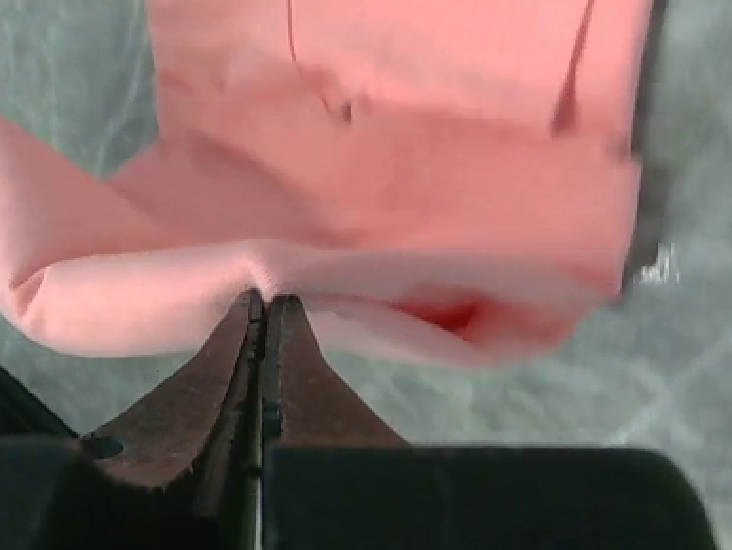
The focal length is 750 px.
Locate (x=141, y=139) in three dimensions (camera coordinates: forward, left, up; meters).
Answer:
(0.386, 0.120, 0.072)

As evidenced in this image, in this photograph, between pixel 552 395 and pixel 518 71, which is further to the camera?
pixel 552 395

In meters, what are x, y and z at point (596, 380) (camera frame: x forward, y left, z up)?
(0.270, -0.079, -0.036)

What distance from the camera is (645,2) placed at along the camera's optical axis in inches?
8.85

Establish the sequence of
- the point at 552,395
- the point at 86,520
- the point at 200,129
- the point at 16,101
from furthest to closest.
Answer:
the point at 16,101 → the point at 200,129 → the point at 552,395 → the point at 86,520

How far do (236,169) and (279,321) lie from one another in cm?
20.2

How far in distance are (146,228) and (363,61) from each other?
0.351 feet

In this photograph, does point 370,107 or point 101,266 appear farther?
point 370,107

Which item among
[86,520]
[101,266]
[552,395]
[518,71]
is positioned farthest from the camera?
[552,395]

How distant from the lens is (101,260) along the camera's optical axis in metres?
0.181

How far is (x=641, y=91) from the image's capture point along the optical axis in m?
0.237

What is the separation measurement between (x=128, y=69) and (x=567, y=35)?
0.241 metres

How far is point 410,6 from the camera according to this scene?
26.4 centimetres

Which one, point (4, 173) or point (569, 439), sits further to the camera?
point (569, 439)

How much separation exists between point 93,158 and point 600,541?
0.425 m

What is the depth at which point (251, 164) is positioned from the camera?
0.317 metres

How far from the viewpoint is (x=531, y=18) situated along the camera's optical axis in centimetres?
24.0

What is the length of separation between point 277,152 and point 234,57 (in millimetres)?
51

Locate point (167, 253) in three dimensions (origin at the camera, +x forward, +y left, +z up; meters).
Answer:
(0.167, 0.045, 0.005)

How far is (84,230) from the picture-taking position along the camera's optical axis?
0.717ft

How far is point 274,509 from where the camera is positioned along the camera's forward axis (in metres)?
0.033

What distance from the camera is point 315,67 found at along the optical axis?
0.969ft

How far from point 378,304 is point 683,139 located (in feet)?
0.401
